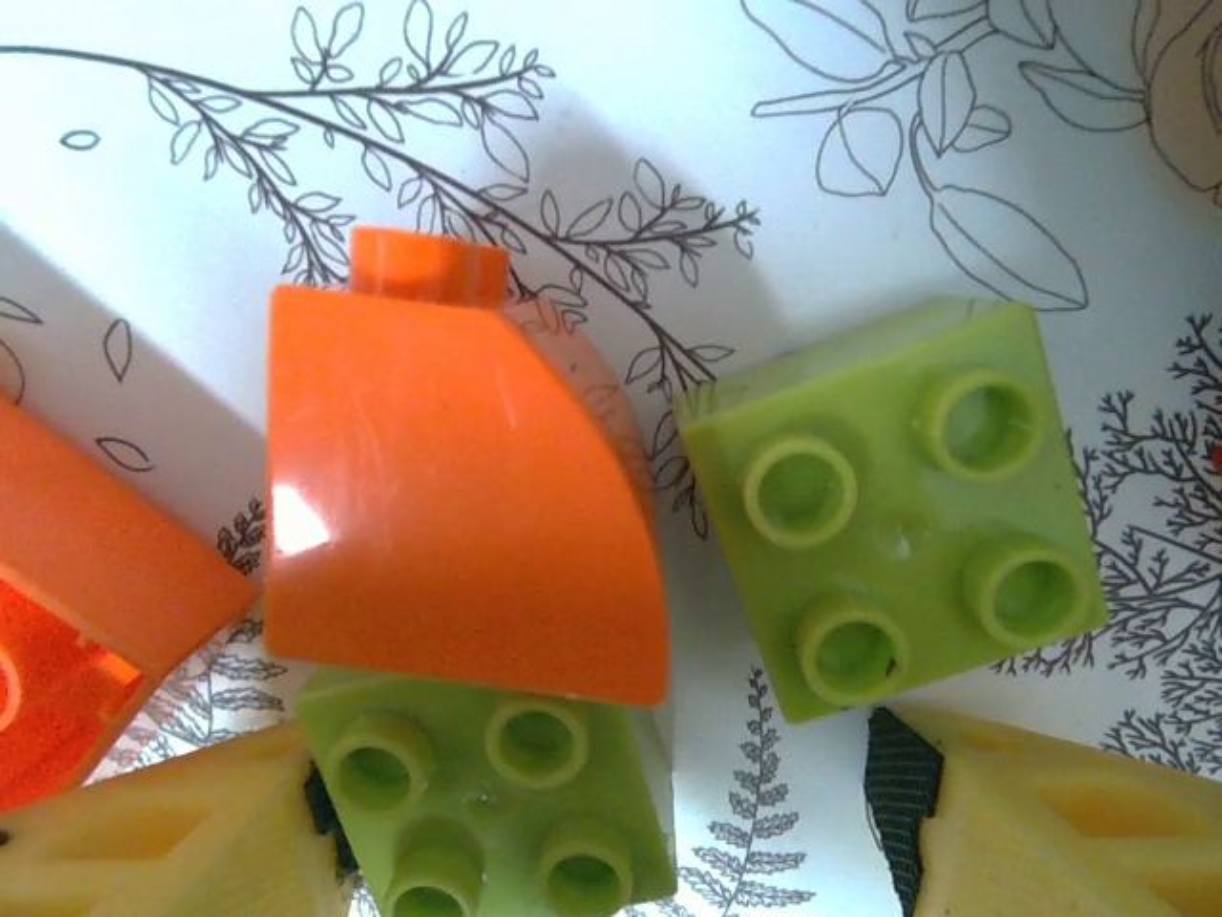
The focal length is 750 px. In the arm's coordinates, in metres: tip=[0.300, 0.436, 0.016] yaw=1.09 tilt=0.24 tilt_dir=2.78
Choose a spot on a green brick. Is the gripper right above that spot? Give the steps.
Green brick: at (497, 793)
Where the gripper would land: (626, 742)
Gap right in the picture ≈ -0.012 m
Gap up in the picture ≈ 0.007 m (measured in the arm's xy plane; from this camera angle, the point appears below the landing spot)
Picture right, in the arm's axes = (cos(yaw), sin(yaw)) = (cos(1.09), sin(1.09)) = (0.462, 0.887)
Picture up, in the arm's axes = (-sin(yaw), cos(yaw)) = (-0.887, 0.462)
Move = gap right × picture right + gap up × picture up = -0.012 × (0.462, 0.887) + 0.007 × (-0.887, 0.462) = (-0.012, -0.007) m
Goal = tip + move = (0.300, 0.436) + (-0.012, -0.007) = (0.288, 0.429) m
Length of the move = √((-0.012)² + (-0.007)²) = 0.014 m
Lined up (within 0.02 m)? 0.014 < 0.02, so yes
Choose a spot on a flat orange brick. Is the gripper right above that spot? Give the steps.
Flat orange brick: at (77, 614)
Where the gripper would land: (626, 742)
Gap right in the picture ≈ -0.051 m
Gap up in the picture ≈ 0.026 m
Picture right, in the arm's axes = (cos(yaw), sin(yaw)) = (cos(1.09), sin(1.09)) = (0.462, 0.887)
Picture up, in the arm's axes = (-sin(yaw), cos(yaw)) = (-0.887, 0.462)
Move = gap right × picture right + gap up × picture up = -0.051 × (0.462, 0.887) + 0.026 × (-0.887, 0.462) = (-0.047, -0.033) m
Goal = tip + move = (0.300, 0.436) + (-0.047, -0.033) = (0.253, 0.403) m
Length of the move = √((-0.047)² + (-0.033)²) = 0.057 m
Lined up (within 0.02 m)? 0.057 ≥ 0.02, so no
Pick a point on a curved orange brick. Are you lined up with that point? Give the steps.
Curved orange brick: at (459, 526)
Where the gripper would land: (626, 742)
Gap right in the picture ≈ -0.011 m
Gap up in the picture ≈ 0.038 m
Picture right, in the arm's axes = (cos(yaw), sin(yaw)) = (cos(1.09), sin(1.09)) = (0.462, 0.887)
Picture up, in the arm's axes = (-sin(yaw), cos(yaw)) = (-0.887, 0.462)
Move = gap right × picture right + gap up × picture up = -0.011 × (0.462, 0.887) + 0.038 × (-0.887, 0.462) = (-0.039, 0.008) m
Goal = tip + move = (0.300, 0.436) + (-0.039, 0.008) = (0.261, 0.444) m
Length of the move = √((-0.039)² + 0.008²) = 0.040 m
Lined up (within 0.02 m)? 0.040 ≥ 0.02, so no
